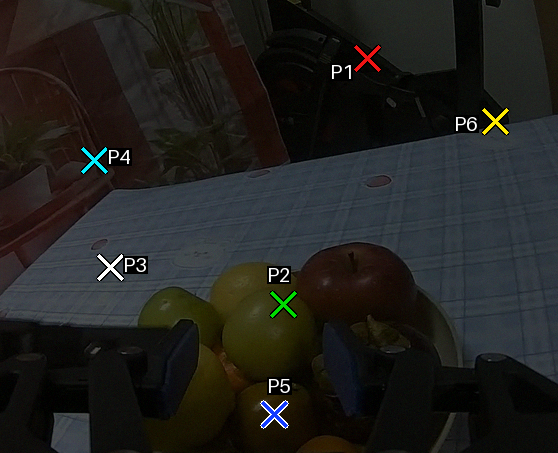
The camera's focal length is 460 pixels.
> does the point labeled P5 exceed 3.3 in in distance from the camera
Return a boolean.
True
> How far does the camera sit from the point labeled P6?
39.6 in
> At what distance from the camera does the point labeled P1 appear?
44.0 in
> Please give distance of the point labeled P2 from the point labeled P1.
40.9 in
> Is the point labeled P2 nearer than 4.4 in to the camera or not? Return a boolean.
False
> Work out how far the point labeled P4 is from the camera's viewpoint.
39.7 in
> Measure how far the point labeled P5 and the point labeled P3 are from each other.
12.9 in
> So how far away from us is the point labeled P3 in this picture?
18.4 in
